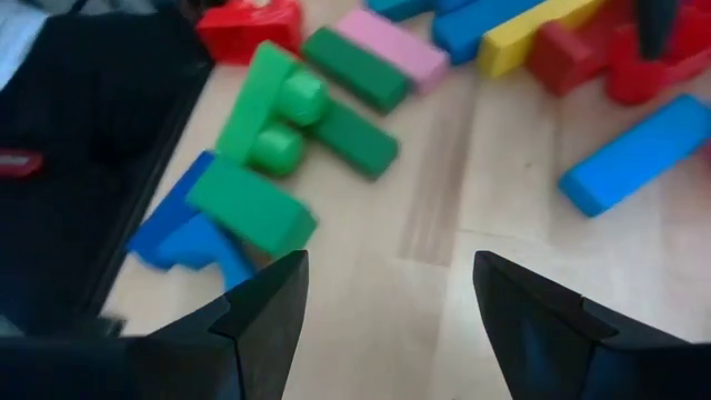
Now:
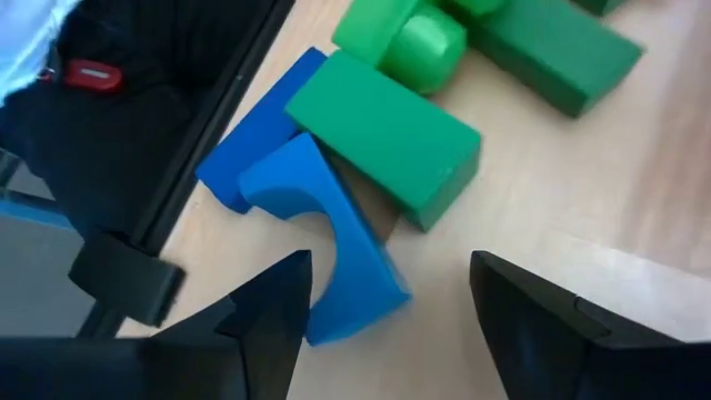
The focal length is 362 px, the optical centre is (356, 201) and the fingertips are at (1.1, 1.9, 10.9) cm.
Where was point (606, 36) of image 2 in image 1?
[380, 135]
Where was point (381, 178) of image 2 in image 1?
[251, 237]
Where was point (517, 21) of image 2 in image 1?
[331, 126]
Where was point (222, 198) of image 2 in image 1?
[150, 260]
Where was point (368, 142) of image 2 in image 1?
[240, 214]
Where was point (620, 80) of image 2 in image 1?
[391, 159]
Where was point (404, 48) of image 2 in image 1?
[261, 149]
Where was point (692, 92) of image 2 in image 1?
[434, 160]
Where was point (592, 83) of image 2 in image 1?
[376, 164]
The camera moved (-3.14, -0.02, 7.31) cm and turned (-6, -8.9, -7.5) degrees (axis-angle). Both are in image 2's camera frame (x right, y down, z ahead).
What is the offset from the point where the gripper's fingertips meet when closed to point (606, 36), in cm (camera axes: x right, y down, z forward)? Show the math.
In image 1: (380, 135)
Lens distortion: small
With the camera's turn undone = (380, 135) rotated by (6, 8.9, 7.5) degrees = (450, 100)
Shift in x = 450 - 606 = -156 px
Pixels from centre = 450 - 356 = 94 px
Depth = (focal length * move right - pixels from centre * move ahead) / shift = (362 * (-3.14) - 94 * 7.31) / (-156) = (-1136.68 - 687.14) / (-156) = -1823.82 / (-156) = 11.7 cm
Right of the camera = (x - centre x) * depth / focal length = (606 - 356) * 11.7 / 362 = 8.1 cm
Down from the camera = (y - centre y) * depth / focal length = (36 - 201) * 11.7 / 362 = -5.3 cm
From the fingertips = (right, down, depth) - fingertips = (8.1, -5.3, 11.7) - (1.1, 1.9, 10.9) = (7.0, -7.2, 0.8) cm
Would the fingertips close on that exact spot? no
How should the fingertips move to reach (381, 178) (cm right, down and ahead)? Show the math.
In image 1: (251, 237)
Lens distortion: small
With the camera's turn undone = (251, 237) rotated by (6, 8.9, 7.5) degrees = (309, 189)
Shift in x = 309 - 381 = -72 px
Pixels from centre = 309 - 356 = -47 px
Depth = (focal length * move right - pixels from centre * move ahead) / shift = (362 * (-3.14) - (-47) * 7.31) / (-72) = (-1136.68 - (-343.57)) / (-72) = -793.11 / (-72) = 11.0 cm
Right of the camera = (x - centre x) * depth / focal length = (381 - 356) * 11.0 / 362 = 0.8 cm
Down from the camera = (y - centre y) * depth / focal length = (178 - 201) * 11.0 / 362 = -0.7 cm
From the fingertips = (right, down, depth) - fingertips = (0.8, -0.7, 11.0) - (1.1, 1.9, 10.9) = (-0.3, -2.6, 0.1) cm
Would the fingertips close on that exact spot? no
